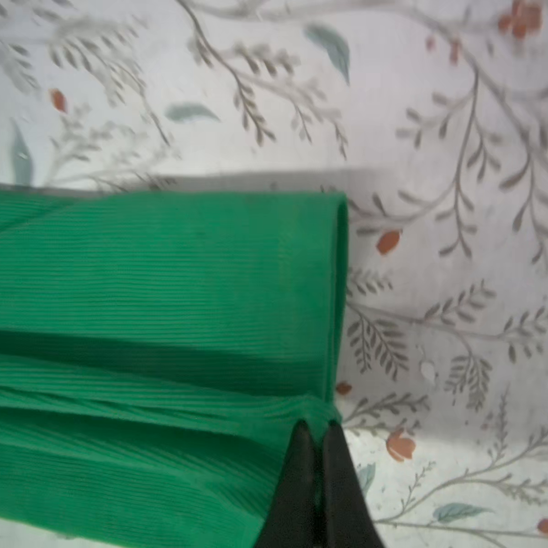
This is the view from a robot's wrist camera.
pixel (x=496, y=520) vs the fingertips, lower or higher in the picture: Lower.
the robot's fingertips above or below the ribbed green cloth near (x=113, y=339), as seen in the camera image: Below.
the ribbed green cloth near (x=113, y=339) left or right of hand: Left.
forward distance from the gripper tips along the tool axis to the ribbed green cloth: 4 cm.
